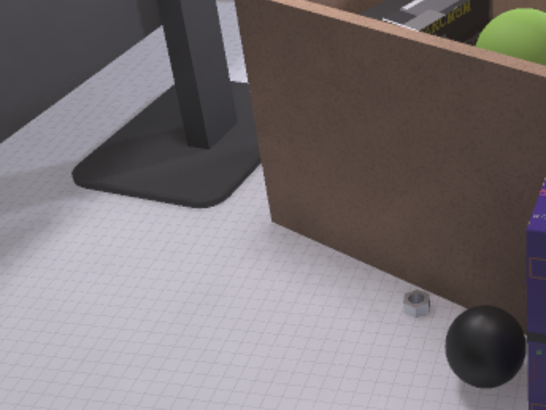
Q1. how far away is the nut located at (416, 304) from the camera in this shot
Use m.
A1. 0.786

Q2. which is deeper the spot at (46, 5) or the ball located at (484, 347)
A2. spot at (46, 5)

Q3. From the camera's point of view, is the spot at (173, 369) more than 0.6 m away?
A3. yes

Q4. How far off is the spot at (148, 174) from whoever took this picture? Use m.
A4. 1.003

